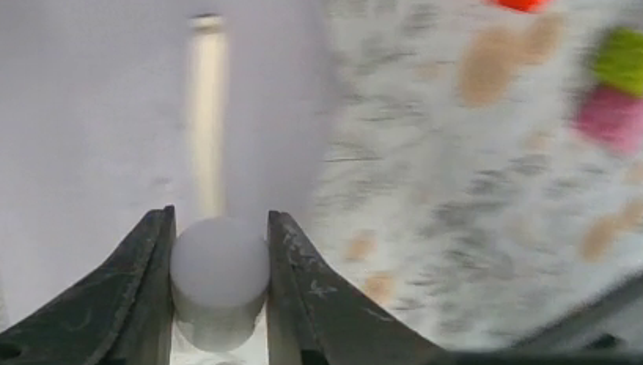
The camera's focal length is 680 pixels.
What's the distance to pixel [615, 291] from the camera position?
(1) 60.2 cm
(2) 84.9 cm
(1) 60.2 cm
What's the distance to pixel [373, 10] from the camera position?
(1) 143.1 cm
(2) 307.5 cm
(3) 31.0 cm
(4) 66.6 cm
(3) 31.0 cm
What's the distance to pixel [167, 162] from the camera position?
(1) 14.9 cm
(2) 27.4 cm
(2) 27.4 cm
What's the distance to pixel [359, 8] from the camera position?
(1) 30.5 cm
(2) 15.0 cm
(1) 30.5 cm
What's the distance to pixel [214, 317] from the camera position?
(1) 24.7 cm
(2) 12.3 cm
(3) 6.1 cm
(2) 12.3 cm
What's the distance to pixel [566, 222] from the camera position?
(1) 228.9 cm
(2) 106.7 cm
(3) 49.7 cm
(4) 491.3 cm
(3) 49.7 cm
